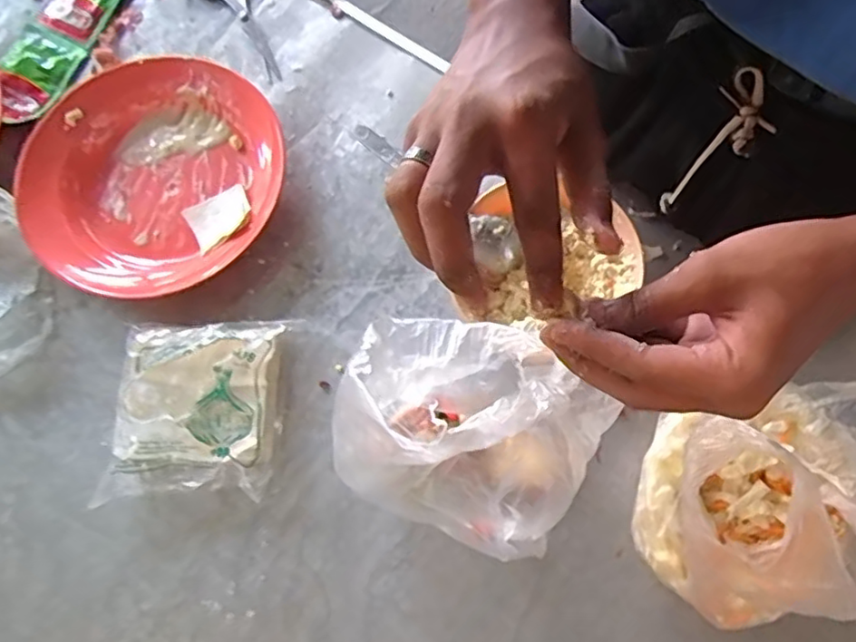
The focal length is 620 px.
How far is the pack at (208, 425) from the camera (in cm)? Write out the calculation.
Endpoints: (90, 507), (300, 322)
Physical span ≈ 20.7 cm
Span in pixels = √((300 - 90)² + (507 - 322)²) = 280 px
Depth = focal length · physical span / span in pixels = 620 · 20.7 / 280 = 45.8 cm
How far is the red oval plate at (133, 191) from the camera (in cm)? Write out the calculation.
Endpoints: (13, 174), (285, 172)
Physical span ≈ 22.5 cm
Span in pixels = √((285 - 13)² + (174 - 172)²) = 272 px
Depth = focal length · physical span / span in pixels = 620 · 22.5 / 272 = 51.3 cm
